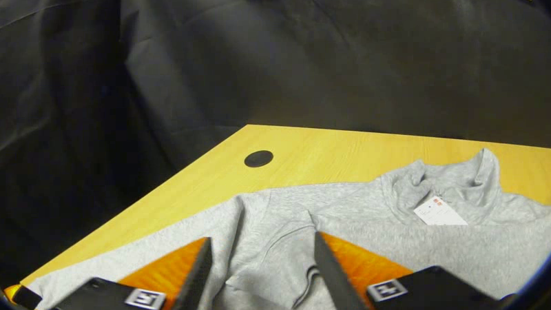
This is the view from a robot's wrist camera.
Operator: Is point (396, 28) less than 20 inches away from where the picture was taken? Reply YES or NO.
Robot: YES
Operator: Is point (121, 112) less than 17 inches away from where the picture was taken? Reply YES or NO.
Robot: NO
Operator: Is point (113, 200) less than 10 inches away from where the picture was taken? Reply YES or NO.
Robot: NO
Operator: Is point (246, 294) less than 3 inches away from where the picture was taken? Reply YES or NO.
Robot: NO
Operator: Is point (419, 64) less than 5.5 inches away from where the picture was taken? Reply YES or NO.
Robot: NO
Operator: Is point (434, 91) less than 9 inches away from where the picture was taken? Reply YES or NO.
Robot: NO
